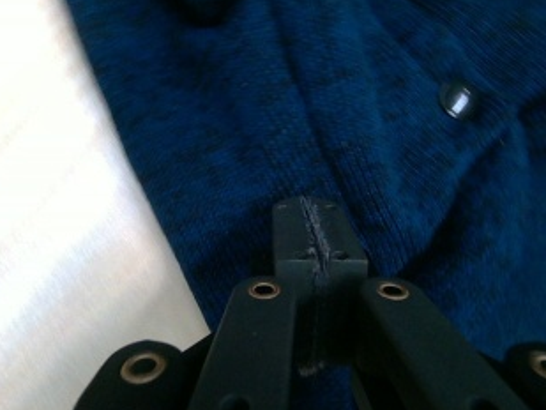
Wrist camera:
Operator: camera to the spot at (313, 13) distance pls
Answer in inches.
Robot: 4.4 in
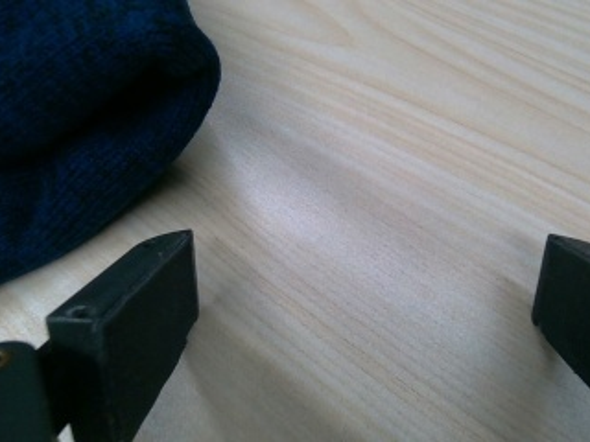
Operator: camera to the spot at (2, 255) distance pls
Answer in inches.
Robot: 4.6 in
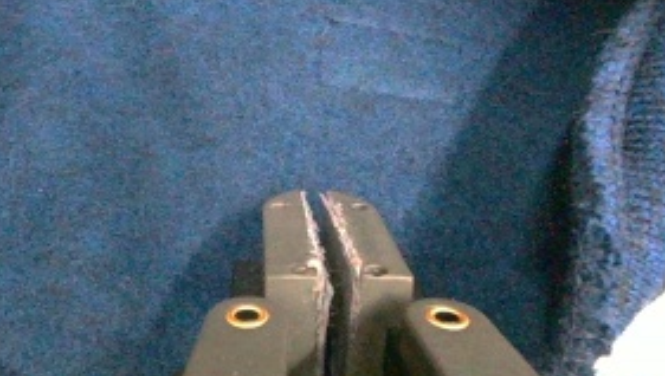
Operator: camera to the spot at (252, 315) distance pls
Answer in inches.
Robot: 2.8 in
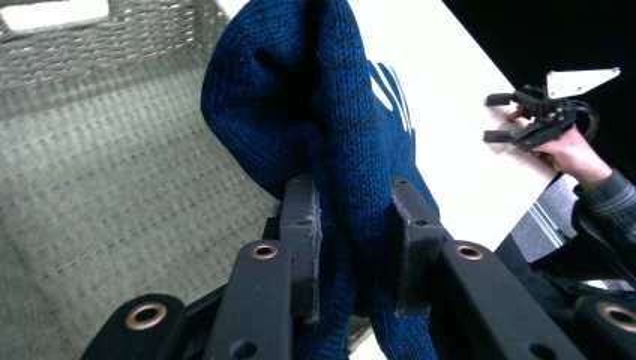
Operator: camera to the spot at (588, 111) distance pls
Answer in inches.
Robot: 19.2 in
